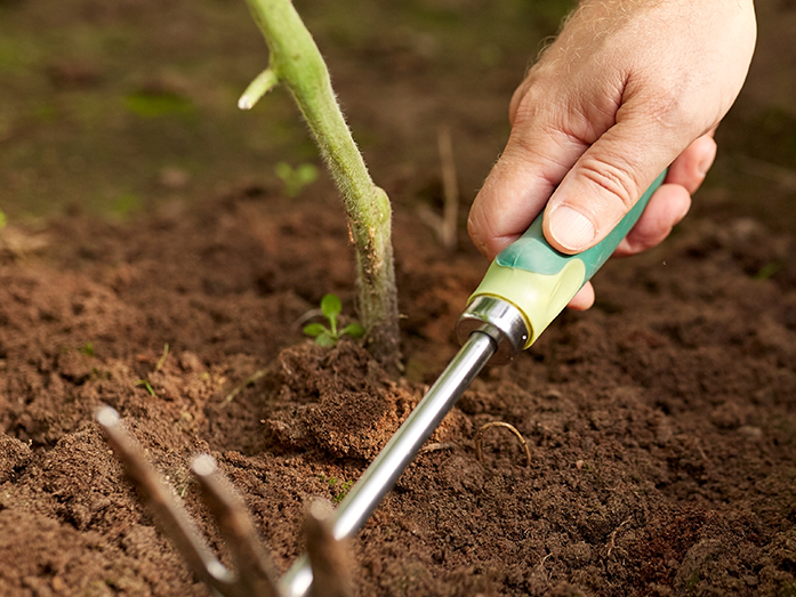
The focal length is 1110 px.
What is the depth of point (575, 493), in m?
0.447
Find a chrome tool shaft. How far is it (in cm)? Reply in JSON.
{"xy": [398, 452], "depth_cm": 39.4}
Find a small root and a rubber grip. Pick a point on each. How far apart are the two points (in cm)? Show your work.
Small root: pixel (508, 428), depth: about 46.5 cm
Rubber grip: pixel (549, 269), depth: about 43.3 cm
Gap in the image plane: about 6.7 cm
Depth gap = 46.5 - 43.3 = 3.2 cm
Straight-line distance = sqrt(gap in the image plane^2 + depth gap^2) = sqrt(6.7^2 + 3.2^2) = 7.4 cm
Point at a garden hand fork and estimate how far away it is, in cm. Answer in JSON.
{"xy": [320, 575], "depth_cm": 35.2}
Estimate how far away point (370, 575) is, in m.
0.405
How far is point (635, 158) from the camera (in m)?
0.450
